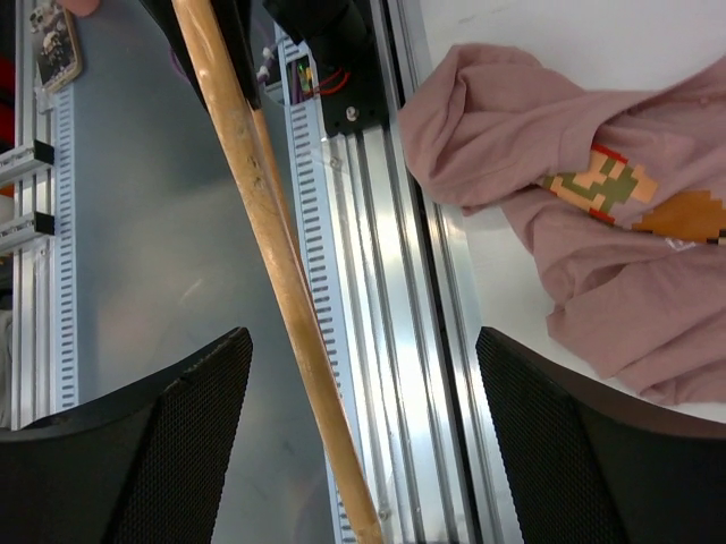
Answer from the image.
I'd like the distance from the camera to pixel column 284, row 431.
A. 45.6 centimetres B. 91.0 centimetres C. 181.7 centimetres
A
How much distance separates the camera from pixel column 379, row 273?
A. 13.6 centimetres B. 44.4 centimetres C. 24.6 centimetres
B
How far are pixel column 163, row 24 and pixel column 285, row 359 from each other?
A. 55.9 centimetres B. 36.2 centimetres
B
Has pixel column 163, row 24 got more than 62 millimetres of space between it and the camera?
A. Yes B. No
A
